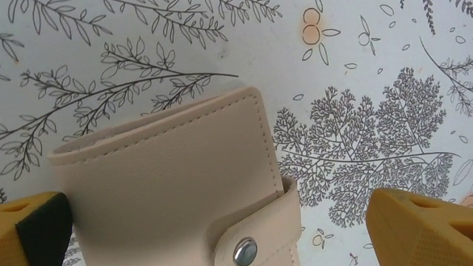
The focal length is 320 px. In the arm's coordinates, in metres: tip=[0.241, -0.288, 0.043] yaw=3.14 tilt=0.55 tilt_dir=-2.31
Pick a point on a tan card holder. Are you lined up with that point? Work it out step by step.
Tan card holder: at (179, 196)
Spot straight below the gripper: (208, 196)
Gap right in the picture ~ -0.009 m
Gap up in the picture ~ 0.001 m
Picture right, in the arm's axes = (cos(yaw), sin(yaw)) = (cos(3.14), sin(3.14)) = (-1.000, 0.002)
Picture up, in the arm's axes = (-sin(yaw), cos(yaw)) = (-0.002, -1.000)
Move = gap right * picture right + gap up * picture up = -0.009 * (-1.000, 0.002) + 0.001 * (-0.002, -1.000) = (0.009, -0.001) m
Target = tip + move = (0.241, -0.288) + (0.009, -0.001) = (0.250, -0.289) m
Length of the move = sqrt(0.009**2 + (-0.001)**2) = 0.009 m
Lined up (within 0.02 m)? 0.009 < 0.02, so yes
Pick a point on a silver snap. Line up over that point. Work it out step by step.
Silver snap: at (245, 252)
Spot straight below the gripper: (208, 196)
Gap right in the picture ~ 0.013 m
Gap up in the picture ~ -0.021 m
Picture right, in the arm's axes = (cos(yaw), sin(yaw)) = (cos(3.14), sin(3.14)) = (-1.000, 0.002)
Picture up, in the arm's axes = (-sin(yaw), cos(yaw)) = (-0.002, -1.000)
Move = gap right * picture right + gap up * picture up = 0.013 * (-1.000, 0.002) + (-0.021) * (-0.002, -1.000) = (-0.013, 0.021) m
Target = tip + move = (0.241, -0.288) + (-0.013, 0.021) = (0.228, -0.267) m
Length of the move = sqrt((-0.013)**2 + 0.021**2) = 0.025 m
Already lined up (within 0.02 m)? 0.025 >= 0.02, so no
